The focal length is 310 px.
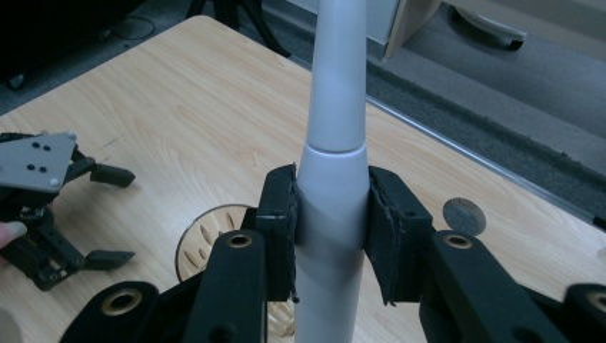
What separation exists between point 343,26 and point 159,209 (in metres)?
0.33

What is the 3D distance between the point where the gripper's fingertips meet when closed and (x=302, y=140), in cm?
30.3

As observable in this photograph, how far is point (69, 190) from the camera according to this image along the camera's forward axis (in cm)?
35.4

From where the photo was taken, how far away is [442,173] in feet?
1.28

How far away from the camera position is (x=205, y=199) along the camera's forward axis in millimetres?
355

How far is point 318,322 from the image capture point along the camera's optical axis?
11.2cm

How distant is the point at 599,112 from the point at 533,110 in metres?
0.29

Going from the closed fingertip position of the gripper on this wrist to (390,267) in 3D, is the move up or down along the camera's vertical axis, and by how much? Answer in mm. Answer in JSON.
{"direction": "down", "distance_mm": 17}

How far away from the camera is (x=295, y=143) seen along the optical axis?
16.08 inches

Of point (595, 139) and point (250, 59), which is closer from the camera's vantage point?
point (250, 59)

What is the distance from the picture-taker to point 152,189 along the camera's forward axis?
1.182ft

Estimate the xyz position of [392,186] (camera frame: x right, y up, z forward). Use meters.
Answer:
(0.025, -0.004, 0.088)

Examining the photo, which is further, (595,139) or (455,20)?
(455,20)

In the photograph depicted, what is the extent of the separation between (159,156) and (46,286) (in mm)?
178

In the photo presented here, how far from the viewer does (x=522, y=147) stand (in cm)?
119.9

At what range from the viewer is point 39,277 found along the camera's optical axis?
244 millimetres

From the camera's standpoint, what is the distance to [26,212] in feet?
0.83

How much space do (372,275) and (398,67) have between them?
51.35 inches

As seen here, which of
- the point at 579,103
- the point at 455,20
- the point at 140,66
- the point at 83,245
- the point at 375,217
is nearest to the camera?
the point at 375,217

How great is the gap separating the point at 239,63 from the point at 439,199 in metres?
0.36

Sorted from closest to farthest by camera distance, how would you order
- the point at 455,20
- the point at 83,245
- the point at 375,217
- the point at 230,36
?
the point at 375,217
the point at 83,245
the point at 230,36
the point at 455,20

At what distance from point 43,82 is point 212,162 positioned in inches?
54.93

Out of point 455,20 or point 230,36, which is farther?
point 455,20

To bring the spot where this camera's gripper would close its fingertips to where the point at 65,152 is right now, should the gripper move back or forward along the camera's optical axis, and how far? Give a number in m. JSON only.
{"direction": "forward", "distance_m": 0.137}

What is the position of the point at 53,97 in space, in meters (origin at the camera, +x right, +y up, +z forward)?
(-0.353, 0.104, 0.437)

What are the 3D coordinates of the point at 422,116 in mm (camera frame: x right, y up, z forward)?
(496, 226, 1282)

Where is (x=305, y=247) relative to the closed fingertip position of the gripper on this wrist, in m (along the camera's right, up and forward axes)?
(-0.008, -0.017, -0.018)
